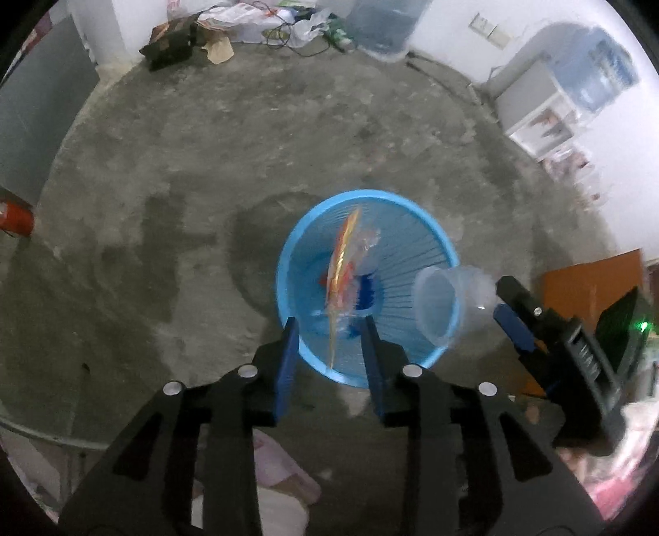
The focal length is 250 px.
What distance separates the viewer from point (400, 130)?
622 mm

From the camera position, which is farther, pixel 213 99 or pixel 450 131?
pixel 450 131

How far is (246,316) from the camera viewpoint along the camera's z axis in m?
0.458

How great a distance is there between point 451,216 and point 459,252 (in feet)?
0.323

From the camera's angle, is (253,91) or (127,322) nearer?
(127,322)

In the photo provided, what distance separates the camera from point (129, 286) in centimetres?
41.1

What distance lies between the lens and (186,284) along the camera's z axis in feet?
1.450

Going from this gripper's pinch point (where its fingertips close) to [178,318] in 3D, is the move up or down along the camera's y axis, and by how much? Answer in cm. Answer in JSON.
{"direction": "down", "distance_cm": 7.6}

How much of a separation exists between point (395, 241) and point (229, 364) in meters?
0.380

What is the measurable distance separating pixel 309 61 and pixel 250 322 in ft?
2.535

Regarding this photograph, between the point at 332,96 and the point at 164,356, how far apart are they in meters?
0.761

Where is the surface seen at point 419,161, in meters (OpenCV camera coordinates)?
(0.237, -0.272, 0.613)

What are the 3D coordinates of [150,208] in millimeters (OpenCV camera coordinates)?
(-400, -118, 447)

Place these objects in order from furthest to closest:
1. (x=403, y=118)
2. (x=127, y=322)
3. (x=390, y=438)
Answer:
(x=403, y=118) → (x=390, y=438) → (x=127, y=322)

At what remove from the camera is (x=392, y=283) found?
1.508 ft

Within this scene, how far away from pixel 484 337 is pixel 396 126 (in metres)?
0.629

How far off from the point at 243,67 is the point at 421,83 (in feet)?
2.005

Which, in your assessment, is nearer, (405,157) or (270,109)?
(270,109)

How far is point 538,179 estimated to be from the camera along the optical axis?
2.549 ft

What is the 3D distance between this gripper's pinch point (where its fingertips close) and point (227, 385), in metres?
0.070

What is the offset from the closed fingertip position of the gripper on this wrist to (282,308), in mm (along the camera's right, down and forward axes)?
(-52, 14, 135)

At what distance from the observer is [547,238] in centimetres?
71.2

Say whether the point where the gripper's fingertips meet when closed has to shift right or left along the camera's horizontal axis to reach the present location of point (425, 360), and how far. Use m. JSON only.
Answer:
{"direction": "right", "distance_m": 0.123}

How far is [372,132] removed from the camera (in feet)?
1.965

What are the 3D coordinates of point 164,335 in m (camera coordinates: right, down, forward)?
(-0.335, 0.147, 0.414)

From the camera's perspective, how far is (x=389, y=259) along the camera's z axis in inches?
17.24

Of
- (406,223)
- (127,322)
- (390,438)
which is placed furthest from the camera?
(390,438)
